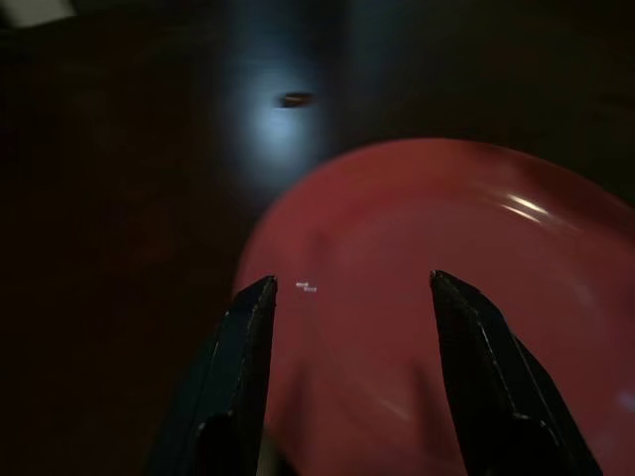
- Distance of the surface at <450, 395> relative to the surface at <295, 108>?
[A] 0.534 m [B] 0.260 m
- B
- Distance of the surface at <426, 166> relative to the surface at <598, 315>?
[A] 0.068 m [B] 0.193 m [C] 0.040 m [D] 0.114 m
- D
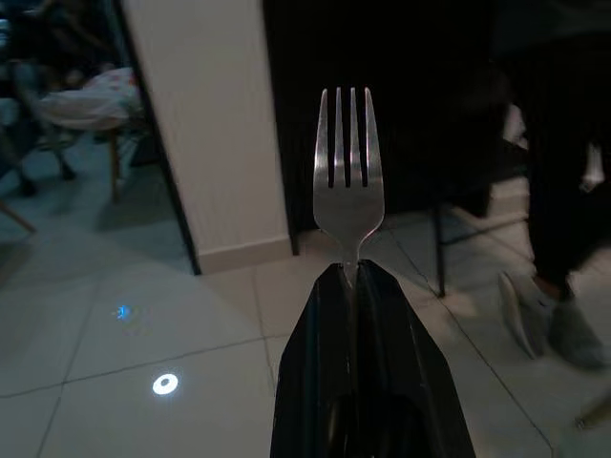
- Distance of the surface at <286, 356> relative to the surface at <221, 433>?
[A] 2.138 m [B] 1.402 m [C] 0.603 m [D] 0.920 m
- D
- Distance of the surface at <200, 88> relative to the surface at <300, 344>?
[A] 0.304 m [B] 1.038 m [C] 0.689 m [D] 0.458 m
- B
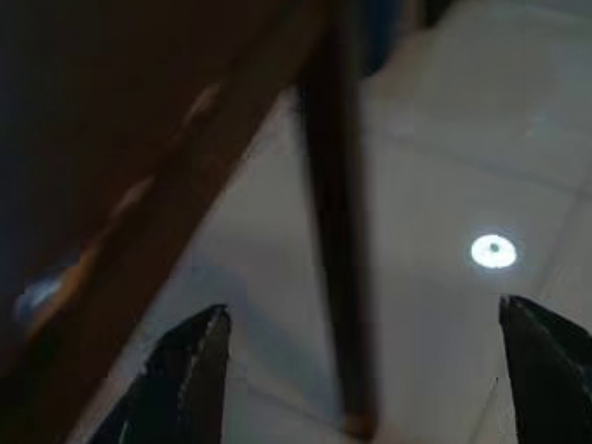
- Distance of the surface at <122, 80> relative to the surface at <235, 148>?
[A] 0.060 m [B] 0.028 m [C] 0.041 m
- A
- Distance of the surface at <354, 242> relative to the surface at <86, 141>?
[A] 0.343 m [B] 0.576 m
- A
